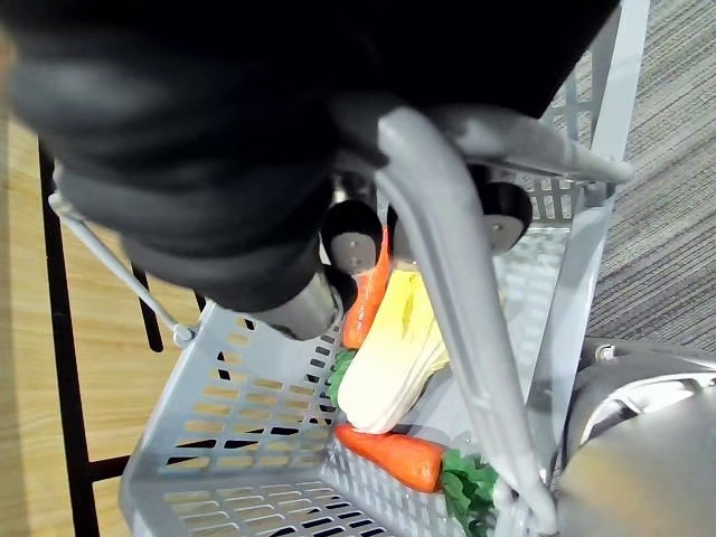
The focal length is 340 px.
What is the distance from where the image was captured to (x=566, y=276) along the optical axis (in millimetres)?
150

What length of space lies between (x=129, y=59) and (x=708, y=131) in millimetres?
684

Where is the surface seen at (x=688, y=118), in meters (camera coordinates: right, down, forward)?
(0.477, -0.230, 0.464)

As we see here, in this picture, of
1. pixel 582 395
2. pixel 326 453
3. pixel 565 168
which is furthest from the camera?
pixel 326 453

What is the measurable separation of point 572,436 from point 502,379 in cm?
10.5

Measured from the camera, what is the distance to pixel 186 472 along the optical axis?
0.254m

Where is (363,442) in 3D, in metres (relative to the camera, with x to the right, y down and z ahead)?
(0.013, 0.147, 0.308)

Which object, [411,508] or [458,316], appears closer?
[458,316]

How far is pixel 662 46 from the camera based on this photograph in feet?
1.619

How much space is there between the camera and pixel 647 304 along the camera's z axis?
45.7 centimetres

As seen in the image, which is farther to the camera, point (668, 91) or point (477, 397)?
point (668, 91)

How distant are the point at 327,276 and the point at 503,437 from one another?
0.198 feet

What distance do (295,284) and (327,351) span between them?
26.1cm

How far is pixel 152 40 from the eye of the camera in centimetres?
3.7

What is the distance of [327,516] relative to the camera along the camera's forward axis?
0.276 m

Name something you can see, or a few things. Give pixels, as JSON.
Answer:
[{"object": "pale yellow vegetable", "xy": [391, 357]}]

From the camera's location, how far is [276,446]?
31.0 centimetres

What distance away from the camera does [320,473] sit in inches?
13.40
